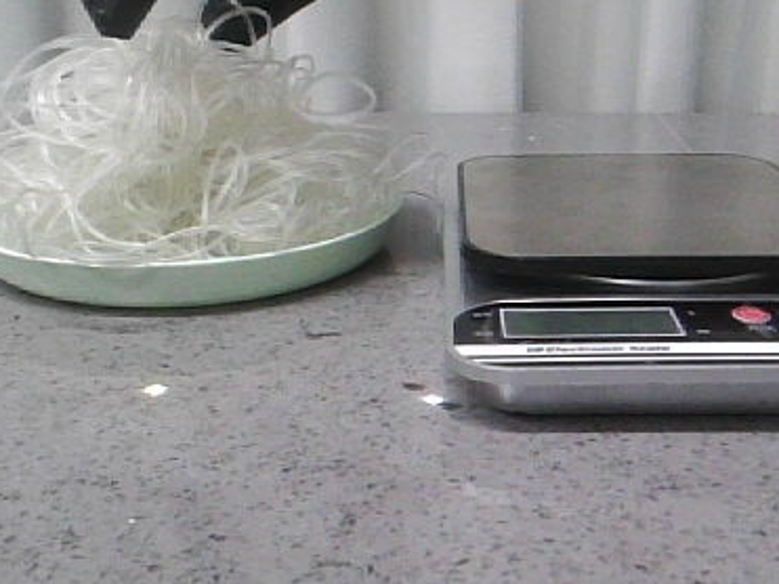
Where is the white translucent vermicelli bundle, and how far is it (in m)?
(158, 141), 0.773 m
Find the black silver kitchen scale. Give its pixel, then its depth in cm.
(714, 284), 34.2 cm
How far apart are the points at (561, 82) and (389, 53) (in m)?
0.140
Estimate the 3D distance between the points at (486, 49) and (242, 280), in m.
0.432
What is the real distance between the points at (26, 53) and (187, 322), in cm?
50.1
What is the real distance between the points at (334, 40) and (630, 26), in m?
0.225
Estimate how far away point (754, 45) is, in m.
0.804
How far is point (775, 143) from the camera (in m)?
0.830
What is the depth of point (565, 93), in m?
0.834
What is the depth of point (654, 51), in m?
0.747
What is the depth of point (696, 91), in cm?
80.0
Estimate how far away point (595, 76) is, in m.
0.820
